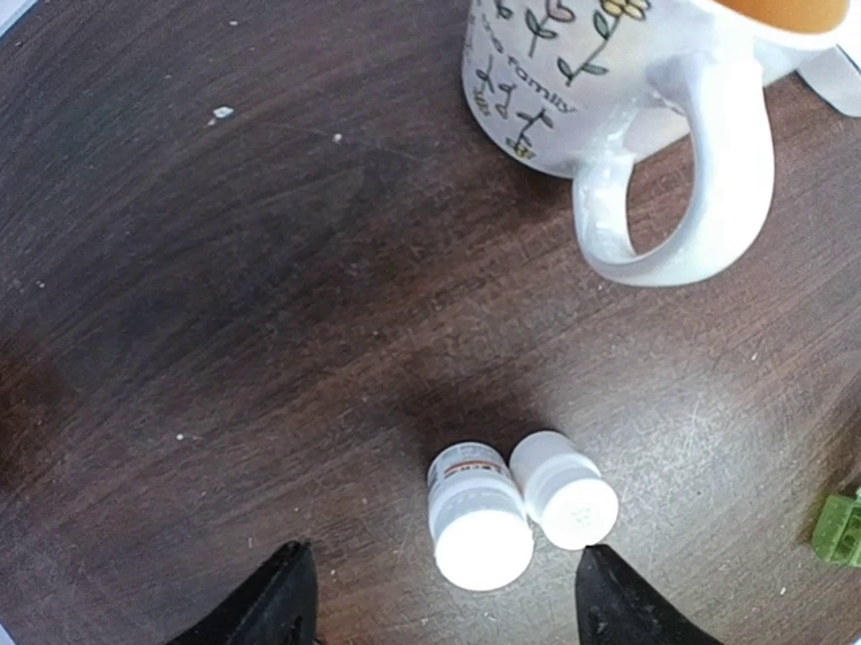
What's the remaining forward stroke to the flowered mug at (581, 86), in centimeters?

approximately 4.9 centimeters

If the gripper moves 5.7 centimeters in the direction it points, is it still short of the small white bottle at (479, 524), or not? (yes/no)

no

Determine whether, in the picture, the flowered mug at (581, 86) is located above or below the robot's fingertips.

above

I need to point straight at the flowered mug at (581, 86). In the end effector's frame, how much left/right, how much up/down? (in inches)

1.3 inches right and 4.0 inches up

